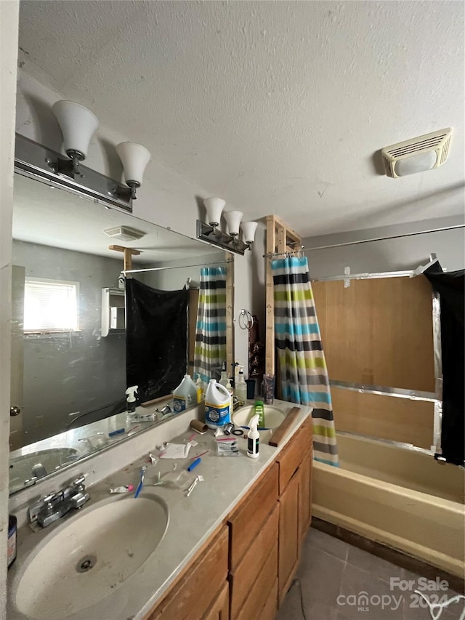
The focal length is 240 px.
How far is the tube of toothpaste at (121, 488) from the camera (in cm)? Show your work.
Edges: (109, 491), (133, 488)
True span across the line of sight ≈ 8.6 cm
Span in pixels = √((133 − 109)² + (491 − 488)²) = 24 px
Depth = focal length × true span / span in pixels = 240 × 8.6 / 24 = 86.0 cm
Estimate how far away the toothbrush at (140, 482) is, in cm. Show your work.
Edges: (145, 466), (136, 498)
True span across the line of sight ≈ 12.0 cm
Span in pixels = √((145 − 136)² + (498 − 466)²) = 33 px
Depth = focal length × true span / span in pixels = 240 × 12.0 / 33 = 87.3 cm
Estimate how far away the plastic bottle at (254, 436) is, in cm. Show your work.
Edges: (253, 415), (253, 458)
True span across the line of sight ≈ 18.7 cm
Span in pixels = 458 − 415 = 43 px
Depth = focal length × true span / span in pixels = 240 × 18.7 / 43 = 104.4 cm
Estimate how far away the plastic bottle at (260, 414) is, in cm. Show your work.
Edges: (258, 400), (260, 428)
True span across the line of sight ≈ 17.8 cm
Span in pixels = √((260 − 258)² + (428 − 400)²) = 28 px
Depth = focal length × true span / span in pixels = 240 × 17.8 / 28 = 152.6 cm
